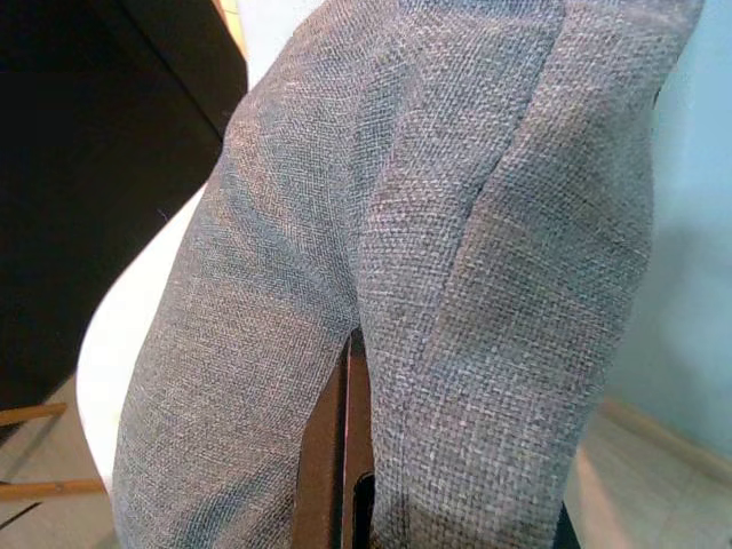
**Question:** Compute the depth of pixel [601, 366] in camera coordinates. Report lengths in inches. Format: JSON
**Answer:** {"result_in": 2.7}

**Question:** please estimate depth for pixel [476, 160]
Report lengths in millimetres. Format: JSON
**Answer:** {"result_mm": 69}

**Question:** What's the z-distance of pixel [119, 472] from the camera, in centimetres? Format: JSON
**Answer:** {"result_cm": 13.5}

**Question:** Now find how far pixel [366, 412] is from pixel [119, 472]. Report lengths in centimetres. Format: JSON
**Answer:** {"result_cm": 10.2}

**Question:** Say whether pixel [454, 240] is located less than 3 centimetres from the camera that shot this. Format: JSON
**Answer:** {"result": false}

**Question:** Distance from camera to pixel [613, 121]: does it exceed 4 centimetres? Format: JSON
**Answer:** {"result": true}

